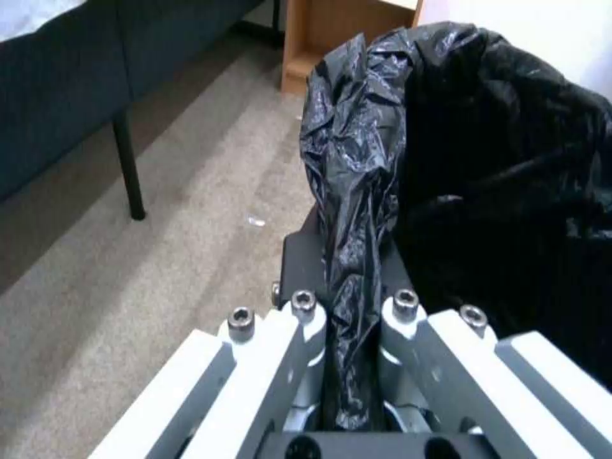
the surface at column 579, row 338 camera range (centimeters) = 19
the liner at column 354, row 210 camera range (centimeters) = 10
the surface at column 540, row 95 camera range (centimeters) = 16
the surface at column 122, row 392 camera range (centimeters) = 43
the surface at column 401, row 400 camera range (centimeters) = 9
the surface at column 336, row 21 camera range (centimeters) = 121
closer one (the surface at column 145, row 50, the surface at column 305, row 51) = surface at column 145, row 50
estimated 3D distance, the liner at column 354, row 210 to the surface at column 336, row 21 (centimeters) = 126
